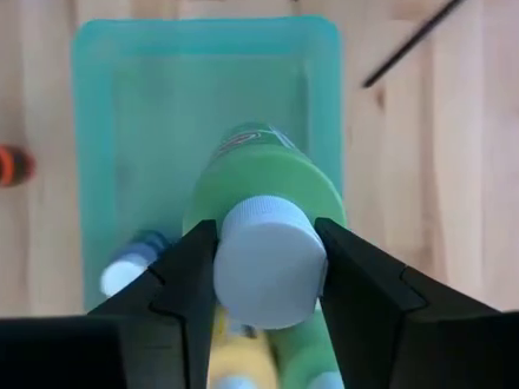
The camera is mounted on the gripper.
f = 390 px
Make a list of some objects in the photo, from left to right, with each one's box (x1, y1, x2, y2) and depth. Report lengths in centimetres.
1. teal plastic tray: [72, 17, 342, 309]; 32.7 cm
2. yellow bottle: [208, 308, 278, 389]; 19.9 cm

